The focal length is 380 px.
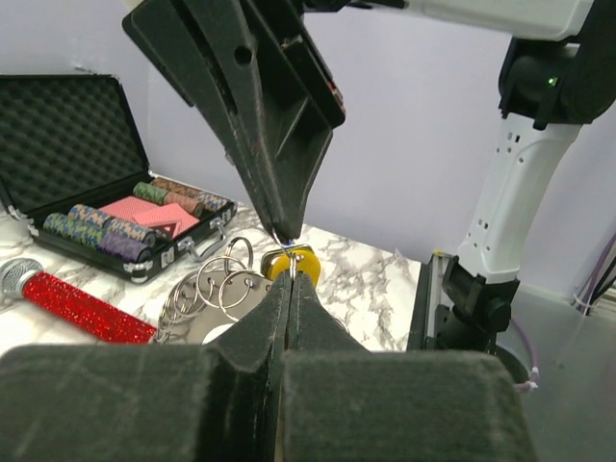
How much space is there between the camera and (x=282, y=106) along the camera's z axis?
0.19 meters

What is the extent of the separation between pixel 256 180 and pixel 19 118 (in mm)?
617

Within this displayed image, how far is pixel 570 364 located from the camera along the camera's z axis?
0.58 metres

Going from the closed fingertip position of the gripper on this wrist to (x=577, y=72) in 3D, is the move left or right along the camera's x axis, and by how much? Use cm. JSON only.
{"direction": "right", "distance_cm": 24.1}

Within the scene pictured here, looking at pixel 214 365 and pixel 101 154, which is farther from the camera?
pixel 101 154

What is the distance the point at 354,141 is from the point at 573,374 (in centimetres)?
55.1

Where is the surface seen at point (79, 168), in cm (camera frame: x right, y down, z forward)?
(-41.5, -12.0, 67.1)

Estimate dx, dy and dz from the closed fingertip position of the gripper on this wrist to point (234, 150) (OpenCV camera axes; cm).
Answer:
(-2.7, -5.6, 1.5)

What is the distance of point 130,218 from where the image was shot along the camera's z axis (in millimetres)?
654

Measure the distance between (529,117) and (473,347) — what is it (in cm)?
30.7

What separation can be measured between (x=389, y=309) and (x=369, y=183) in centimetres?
30.0

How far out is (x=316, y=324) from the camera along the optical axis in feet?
0.30

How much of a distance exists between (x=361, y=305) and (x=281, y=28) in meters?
0.49

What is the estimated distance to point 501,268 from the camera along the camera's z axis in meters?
0.45

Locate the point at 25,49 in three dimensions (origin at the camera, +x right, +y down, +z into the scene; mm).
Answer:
(-465, -303, 609)

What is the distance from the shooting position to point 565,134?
0.37 meters

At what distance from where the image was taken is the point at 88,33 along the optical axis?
2.294 feet

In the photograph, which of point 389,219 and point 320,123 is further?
point 389,219

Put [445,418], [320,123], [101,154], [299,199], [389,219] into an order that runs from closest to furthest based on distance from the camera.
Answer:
[445,418], [299,199], [320,123], [101,154], [389,219]

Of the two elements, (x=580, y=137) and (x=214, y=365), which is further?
(x=580, y=137)

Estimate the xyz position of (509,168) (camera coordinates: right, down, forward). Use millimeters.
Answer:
(215, -72, 404)

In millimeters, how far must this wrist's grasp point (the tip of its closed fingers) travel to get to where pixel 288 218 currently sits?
29

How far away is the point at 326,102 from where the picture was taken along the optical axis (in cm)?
20.1

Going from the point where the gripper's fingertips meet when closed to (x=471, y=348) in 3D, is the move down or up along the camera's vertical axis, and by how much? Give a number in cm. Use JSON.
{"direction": "down", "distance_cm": 13.8}

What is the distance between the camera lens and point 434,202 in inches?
30.87

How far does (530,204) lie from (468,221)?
371mm

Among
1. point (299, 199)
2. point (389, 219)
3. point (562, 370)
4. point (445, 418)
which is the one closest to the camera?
point (445, 418)
